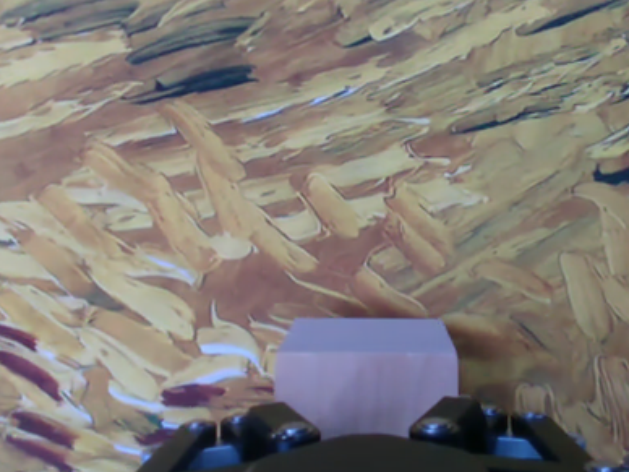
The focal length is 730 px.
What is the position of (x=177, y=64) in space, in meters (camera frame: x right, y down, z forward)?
(-0.056, -0.071, 0.306)

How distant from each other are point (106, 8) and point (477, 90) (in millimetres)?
157

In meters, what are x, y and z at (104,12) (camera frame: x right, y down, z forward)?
(-0.086, -0.092, 0.307)

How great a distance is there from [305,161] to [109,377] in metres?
0.12

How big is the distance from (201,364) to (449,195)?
124 millimetres

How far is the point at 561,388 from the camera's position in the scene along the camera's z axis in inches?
11.85

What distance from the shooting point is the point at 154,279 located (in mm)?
309

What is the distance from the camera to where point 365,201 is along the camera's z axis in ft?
1.00

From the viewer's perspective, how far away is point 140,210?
0.31 meters

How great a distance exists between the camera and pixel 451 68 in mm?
300

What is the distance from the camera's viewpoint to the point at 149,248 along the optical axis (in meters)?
0.31

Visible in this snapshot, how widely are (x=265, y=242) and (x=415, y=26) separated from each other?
11.0 centimetres

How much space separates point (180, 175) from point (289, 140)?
0.05 m

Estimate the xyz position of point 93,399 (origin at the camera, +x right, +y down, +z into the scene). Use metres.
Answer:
(-0.089, 0.066, 0.311)

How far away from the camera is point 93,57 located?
0.31m

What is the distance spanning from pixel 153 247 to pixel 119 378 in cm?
5.5

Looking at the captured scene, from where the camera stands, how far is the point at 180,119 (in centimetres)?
30.7

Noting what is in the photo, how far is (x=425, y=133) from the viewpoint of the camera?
301 mm
